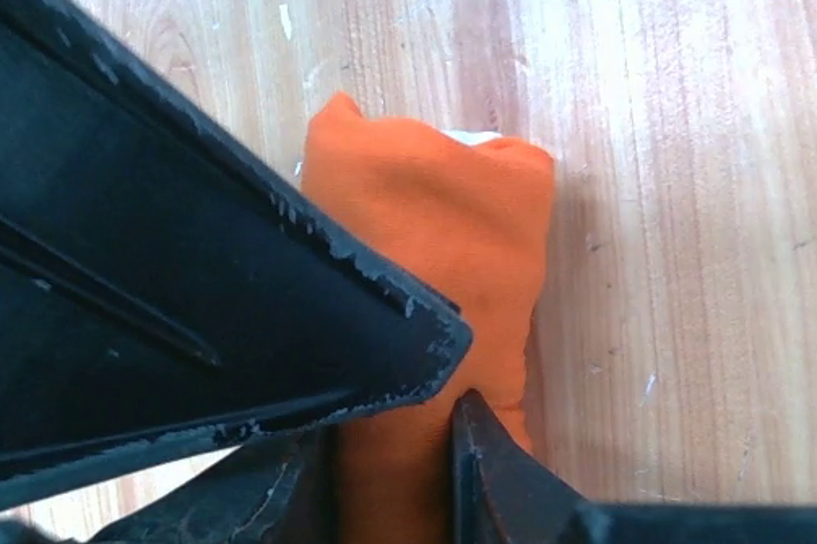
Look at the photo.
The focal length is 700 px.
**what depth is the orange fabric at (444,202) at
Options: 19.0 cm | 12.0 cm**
12.0 cm

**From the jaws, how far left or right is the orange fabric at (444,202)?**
right by 0.9 cm

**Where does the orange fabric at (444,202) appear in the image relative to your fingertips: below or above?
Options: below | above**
above

